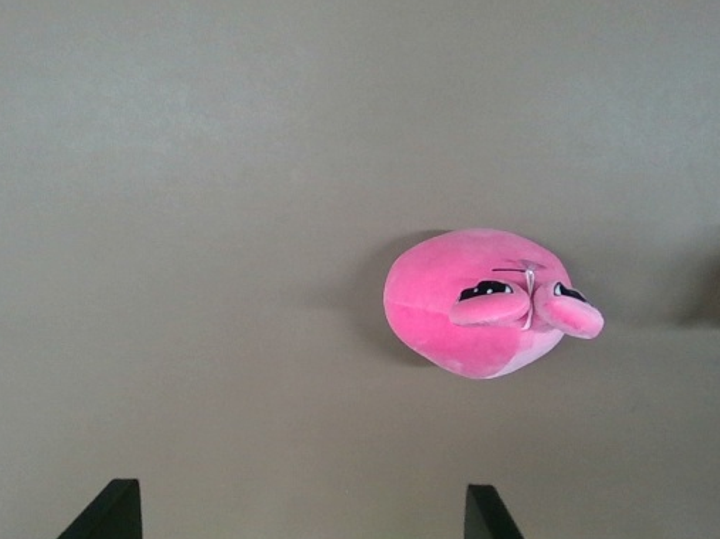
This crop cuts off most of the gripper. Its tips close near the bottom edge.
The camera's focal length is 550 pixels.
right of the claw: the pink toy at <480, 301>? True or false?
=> True.
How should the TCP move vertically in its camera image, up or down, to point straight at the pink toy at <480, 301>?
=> Up.
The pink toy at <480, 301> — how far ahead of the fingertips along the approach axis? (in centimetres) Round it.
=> 28 centimeters.
